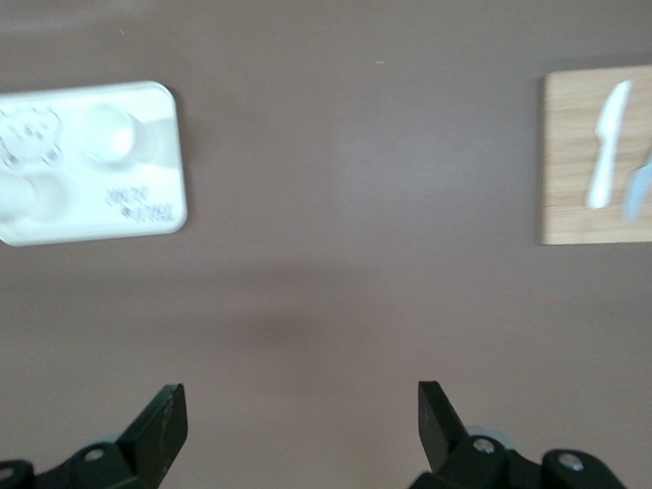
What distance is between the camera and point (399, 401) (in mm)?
608

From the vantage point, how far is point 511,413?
60.0 cm

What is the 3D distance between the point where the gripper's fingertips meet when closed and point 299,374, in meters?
0.472

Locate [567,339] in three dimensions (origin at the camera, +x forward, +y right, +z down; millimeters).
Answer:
(585, 358, 140)

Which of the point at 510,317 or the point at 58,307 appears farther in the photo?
the point at 58,307

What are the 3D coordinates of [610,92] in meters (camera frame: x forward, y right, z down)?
(0.534, 0.386, -0.211)

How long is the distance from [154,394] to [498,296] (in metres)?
0.559

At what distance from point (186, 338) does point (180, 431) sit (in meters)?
0.507

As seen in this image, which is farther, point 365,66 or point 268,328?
point 268,328

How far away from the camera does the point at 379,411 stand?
0.611 meters

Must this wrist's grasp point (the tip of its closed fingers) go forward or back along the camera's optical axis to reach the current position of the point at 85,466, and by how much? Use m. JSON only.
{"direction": "back", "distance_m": 0.065}

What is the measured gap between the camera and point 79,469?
0.098 meters

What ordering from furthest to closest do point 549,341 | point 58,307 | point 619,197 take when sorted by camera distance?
point 58,307, point 549,341, point 619,197

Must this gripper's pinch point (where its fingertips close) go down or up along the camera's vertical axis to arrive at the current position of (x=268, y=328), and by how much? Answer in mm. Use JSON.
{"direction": "down", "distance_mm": 67}

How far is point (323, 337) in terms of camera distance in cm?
60.5

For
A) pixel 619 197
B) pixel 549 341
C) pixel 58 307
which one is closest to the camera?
pixel 619 197

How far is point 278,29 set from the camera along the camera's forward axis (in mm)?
566

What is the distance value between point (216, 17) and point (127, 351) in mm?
529

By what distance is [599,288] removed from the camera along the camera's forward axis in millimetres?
575

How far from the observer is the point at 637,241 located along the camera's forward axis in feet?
1.848

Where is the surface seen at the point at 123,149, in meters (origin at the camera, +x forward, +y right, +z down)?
(0.587, -0.307, -0.145)

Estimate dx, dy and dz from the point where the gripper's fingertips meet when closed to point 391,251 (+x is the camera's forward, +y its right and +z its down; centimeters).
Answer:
(42.4, 10.5, -5.2)

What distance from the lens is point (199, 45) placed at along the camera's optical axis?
57.4 cm

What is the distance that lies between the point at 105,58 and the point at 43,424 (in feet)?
1.950

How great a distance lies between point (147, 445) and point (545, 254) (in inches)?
23.34

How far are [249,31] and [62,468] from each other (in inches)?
23.57

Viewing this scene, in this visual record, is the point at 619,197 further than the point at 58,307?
No
